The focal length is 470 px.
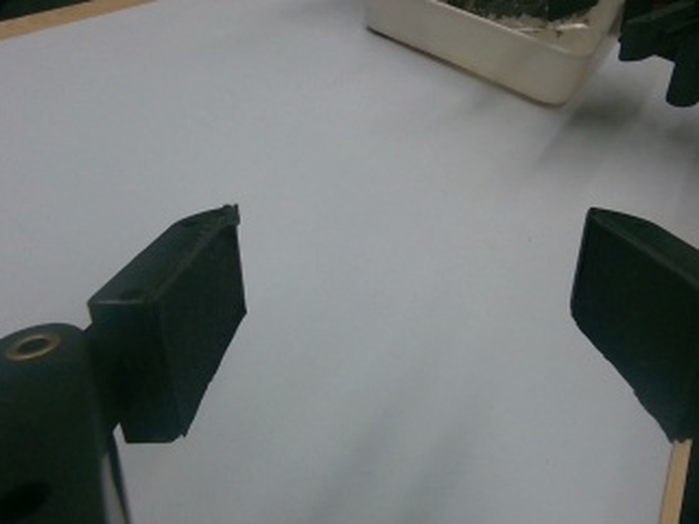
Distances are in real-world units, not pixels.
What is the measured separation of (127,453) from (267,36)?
375 millimetres

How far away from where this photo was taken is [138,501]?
168 mm

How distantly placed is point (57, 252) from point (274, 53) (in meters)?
0.256

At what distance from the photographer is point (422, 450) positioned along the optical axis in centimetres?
18.9

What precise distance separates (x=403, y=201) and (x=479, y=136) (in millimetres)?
106

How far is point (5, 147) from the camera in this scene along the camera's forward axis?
29.1cm

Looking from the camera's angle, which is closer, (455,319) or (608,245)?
(608,245)

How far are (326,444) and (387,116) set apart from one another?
25.5 cm

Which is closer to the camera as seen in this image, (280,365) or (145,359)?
(145,359)

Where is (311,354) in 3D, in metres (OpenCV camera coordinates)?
(-0.017, 0.042, 0.215)

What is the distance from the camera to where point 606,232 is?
3.65 inches

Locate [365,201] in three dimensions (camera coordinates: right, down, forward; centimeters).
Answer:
(1.1, -3.7, 29.1)

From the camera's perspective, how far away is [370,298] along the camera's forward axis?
0.240 meters

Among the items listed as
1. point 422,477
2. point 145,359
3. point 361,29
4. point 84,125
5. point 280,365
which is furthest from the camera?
point 361,29

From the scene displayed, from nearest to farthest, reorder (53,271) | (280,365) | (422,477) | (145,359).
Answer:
(145,359) → (422,477) → (280,365) → (53,271)

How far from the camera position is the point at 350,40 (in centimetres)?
44.5

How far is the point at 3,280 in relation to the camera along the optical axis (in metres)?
0.227

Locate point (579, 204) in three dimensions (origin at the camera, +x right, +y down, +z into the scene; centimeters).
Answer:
(15.7, -4.0, 31.2)

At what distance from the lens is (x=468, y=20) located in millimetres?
386

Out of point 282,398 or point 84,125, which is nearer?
point 282,398

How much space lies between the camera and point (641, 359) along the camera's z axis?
0.280 ft

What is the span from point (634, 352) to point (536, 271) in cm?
18.6

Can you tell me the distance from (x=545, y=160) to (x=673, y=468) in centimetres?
22.3
